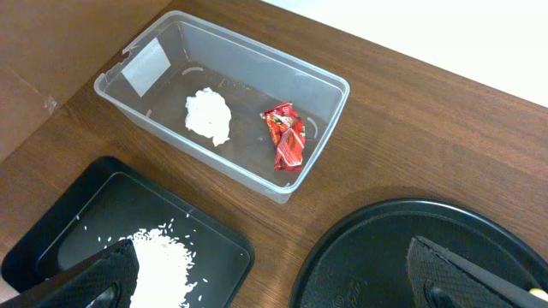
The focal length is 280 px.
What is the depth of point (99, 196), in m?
0.41
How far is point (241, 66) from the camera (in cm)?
46.5
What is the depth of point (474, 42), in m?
0.46
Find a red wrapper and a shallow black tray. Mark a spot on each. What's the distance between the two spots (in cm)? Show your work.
Red wrapper: pixel (284, 121), depth ~ 42.8 cm
Shallow black tray: pixel (113, 202), depth ~ 40.1 cm
Gap in the image plane ~ 27.7 cm
Depth gap = 42.8 - 40.1 = 2.7 cm
Distance = sqrt(gap in the image plane**2 + depth gap**2) = sqrt(27.7**2 + 2.7**2) = 27.8 cm
